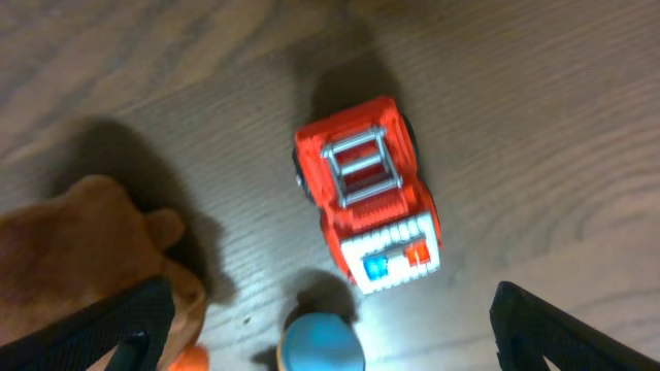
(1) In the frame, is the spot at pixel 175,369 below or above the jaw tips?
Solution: Below
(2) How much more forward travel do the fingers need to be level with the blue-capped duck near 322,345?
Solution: 64 millimetres
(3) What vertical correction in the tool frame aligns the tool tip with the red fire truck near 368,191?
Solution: Up: 9 millimetres
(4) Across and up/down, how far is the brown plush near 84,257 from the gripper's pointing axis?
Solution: Left: 112 millimetres, down: 23 millimetres
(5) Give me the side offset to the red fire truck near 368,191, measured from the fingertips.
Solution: Right: 17 millimetres
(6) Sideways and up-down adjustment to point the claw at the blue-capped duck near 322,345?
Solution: Left: 3 millimetres, down: 94 millimetres
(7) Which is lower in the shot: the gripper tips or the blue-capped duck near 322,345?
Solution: The blue-capped duck near 322,345
